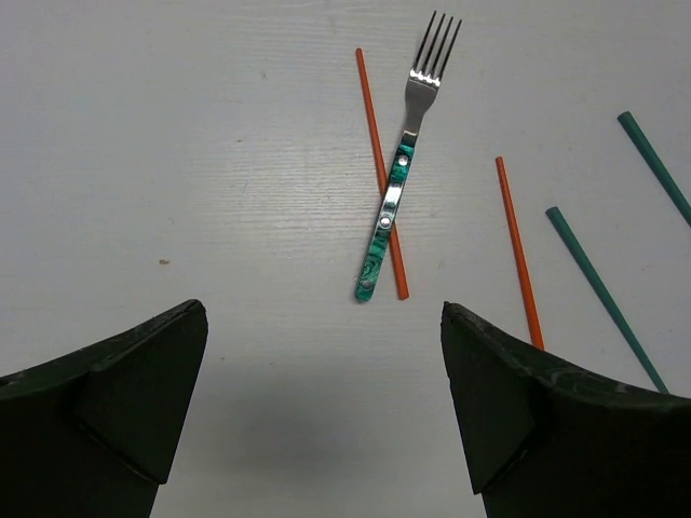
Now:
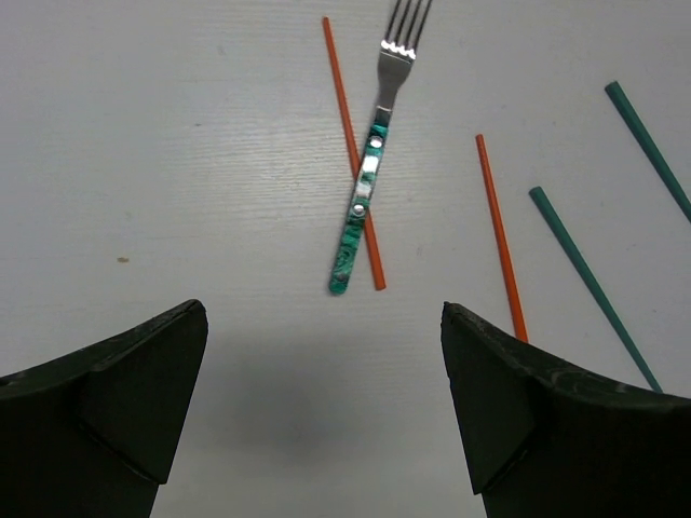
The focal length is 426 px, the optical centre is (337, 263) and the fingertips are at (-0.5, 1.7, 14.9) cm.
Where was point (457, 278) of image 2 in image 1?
[477, 291]
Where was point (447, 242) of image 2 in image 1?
[468, 256]
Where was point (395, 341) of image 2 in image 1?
[416, 350]
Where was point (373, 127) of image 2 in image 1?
[400, 147]
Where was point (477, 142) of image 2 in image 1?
[497, 164]
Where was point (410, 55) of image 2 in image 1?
[436, 83]
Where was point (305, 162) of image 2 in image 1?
[336, 177]
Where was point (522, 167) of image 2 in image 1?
[539, 188]
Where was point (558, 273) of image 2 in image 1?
[574, 289]
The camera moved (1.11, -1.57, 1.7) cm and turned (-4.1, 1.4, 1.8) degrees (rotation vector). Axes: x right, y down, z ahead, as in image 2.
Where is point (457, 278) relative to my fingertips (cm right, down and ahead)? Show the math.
Same point in image 1: (477, 291)
Lens distortion: small
Without the rotation = (477, 291) rotated by (4.1, -1.4, -1.8) degrees = (466, 256)
Disparity in y = 256 - 278 = -22 px
Pixels from centre = 256 - 263 = -7 px
Depth = (focal length * move down - pixels from centre * move ahead) / disparity = (426 * (-1.57) - (-7) * 1.7) / (-22) = (-668.82 - (-11.9)) / (-22) = -656.92 / (-22) = 29.9 cm
Right of the camera = (x - centre x) * depth / focal length = (457 - 337) * 29.9 / 426 = 8.4 cm
Down from the camera = (y - centre y) * depth / focal length = (278 - 263) * 29.9 / 426 = 1.1 cm
From the fingertips = (right, down, depth) - fingertips = (8.4, 1.1, 29.9) - (-0.5, 1.7, 14.9) = (8.9, -0.6, 15.0) cm
Is that point where the fingertips would close? no
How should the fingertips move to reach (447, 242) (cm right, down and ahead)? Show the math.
Same point in image 1: (468, 256)
Lens distortion: small
Without the rotation = (468, 256) rotated by (4.1, -1.4, -1.8) degrees = (456, 222)
Disparity in y = 222 - 242 = -20 px
Pixels from centre = 222 - 263 = -41 px
Depth = (focal length * move down - pixels from centre * move ahead) / disparity = (426 * (-1.57) - (-41) * 1.7) / (-20) = (-668.82 - (-69.7)) / (-20) = -599.12 / (-20) = 30.0 cm
Right of the camera = (x - centre x) * depth / focal length = (447 - 337) * 30.0 / 426 = 7.7 cm
Down from the camera = (y - centre y) * depth / focal length = (242 - 263) * 30.0 / 426 = -1.5 cm
From the fingertips = (right, down, depth) - fingertips = (7.7, -1.5, 30.0) - (-0.5, 1.7, 14.9) = (8.2, -3.2, 15.1) cm
Is that point where the fingertips would close? no
